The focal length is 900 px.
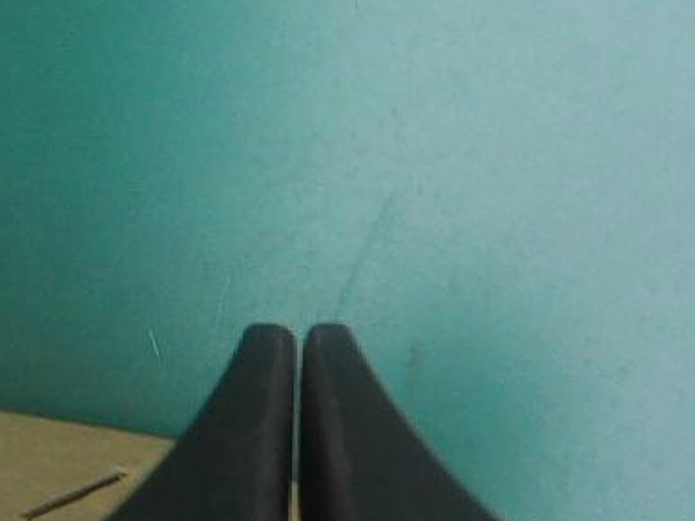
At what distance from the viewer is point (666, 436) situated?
31.5 cm

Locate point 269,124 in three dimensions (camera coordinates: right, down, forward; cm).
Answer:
(-3.0, -5.2, 33.9)

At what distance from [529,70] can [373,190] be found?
72mm

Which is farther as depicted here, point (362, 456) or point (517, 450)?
point (517, 450)

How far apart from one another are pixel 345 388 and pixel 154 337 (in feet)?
0.805

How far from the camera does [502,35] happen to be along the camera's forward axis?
33.2cm

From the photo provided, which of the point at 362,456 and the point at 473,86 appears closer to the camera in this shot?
the point at 362,456

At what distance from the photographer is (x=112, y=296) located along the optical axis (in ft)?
1.111

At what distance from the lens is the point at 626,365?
12.51 inches

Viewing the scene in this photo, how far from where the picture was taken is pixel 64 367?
0.338 metres

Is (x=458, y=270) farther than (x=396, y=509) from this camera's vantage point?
Yes

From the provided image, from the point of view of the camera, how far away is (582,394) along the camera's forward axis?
1.044 feet

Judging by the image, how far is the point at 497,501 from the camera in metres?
0.318

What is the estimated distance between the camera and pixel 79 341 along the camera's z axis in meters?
0.339

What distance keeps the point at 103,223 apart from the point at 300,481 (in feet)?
0.826

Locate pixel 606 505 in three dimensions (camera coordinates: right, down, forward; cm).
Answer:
(8.4, 7.9, 31.5)

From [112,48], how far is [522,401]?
0.667 ft

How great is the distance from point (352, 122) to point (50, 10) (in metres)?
0.134

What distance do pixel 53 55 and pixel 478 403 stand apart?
210mm

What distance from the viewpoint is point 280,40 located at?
34.1 cm

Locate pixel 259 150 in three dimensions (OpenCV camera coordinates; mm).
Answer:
(-33, -42, 338)
